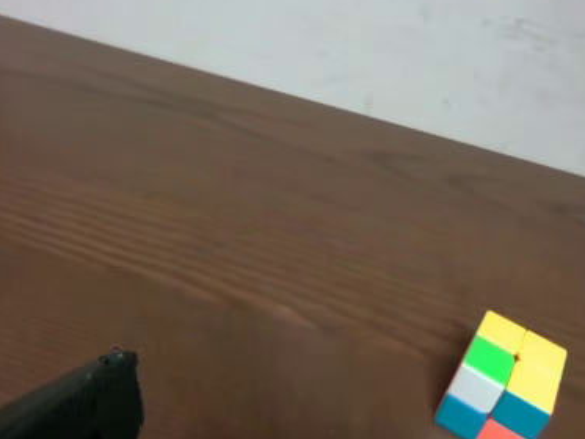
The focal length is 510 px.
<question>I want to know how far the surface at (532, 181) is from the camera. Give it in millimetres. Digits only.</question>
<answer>543</answer>
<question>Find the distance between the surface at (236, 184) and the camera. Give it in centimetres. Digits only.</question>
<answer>45.2</answer>
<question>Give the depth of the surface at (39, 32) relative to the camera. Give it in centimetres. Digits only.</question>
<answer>65.9</answer>
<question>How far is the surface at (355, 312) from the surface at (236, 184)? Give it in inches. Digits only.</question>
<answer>6.6</answer>
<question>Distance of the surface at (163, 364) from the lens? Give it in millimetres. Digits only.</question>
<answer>295</answer>
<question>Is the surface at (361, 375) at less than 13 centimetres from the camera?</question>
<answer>no</answer>
